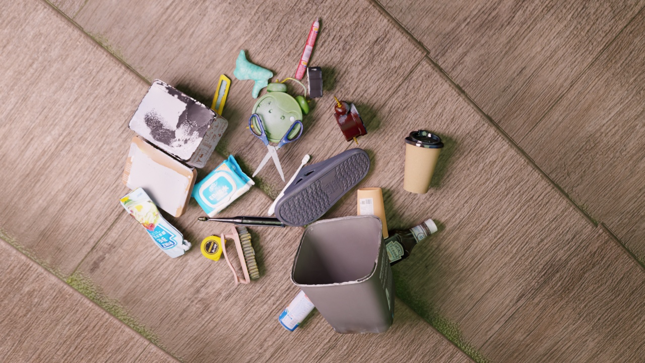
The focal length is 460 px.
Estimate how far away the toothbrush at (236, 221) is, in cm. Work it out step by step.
Opposite edges: (197, 219), (281, 222)
Actual span across the line of sight ≈ 20.4 cm
Span in the image = √((281 - 197)² + (222 - 219)²) = 84 px
Depth = focal length · actual span / span in the image = 460 · 20.4 / 84 = 111.7 cm
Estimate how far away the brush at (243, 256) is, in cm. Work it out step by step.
Opposite edges: (232, 226), (245, 283)
Actual span across the line of sight ≈ 14.5 cm
Span in the image = √((245 - 232)² + (283 - 226)²) = 58 px
Depth = focal length · actual span / span in the image = 460 · 14.5 / 58 = 115.0 cm
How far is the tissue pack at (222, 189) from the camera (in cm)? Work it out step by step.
Opposite edges: (199, 205), (242, 170)
Actual span across the line of sight ≈ 13.1 cm
Span in the image = √((242 - 199)² + (205 - 170)²) = 55 px
Depth = focal length · actual span / span in the image = 460 · 13.1 / 55 = 109.6 cm
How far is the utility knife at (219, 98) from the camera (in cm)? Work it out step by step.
Opposite edges: (227, 76), (215, 112)
Actual span across the line of sight ≈ 9.0 cm
Span in the image = √((227 - 215)² + (112 - 76)²) = 38 px
Depth = focal length · actual span / span in the image = 460 · 9.0 / 38 = 108.9 cm
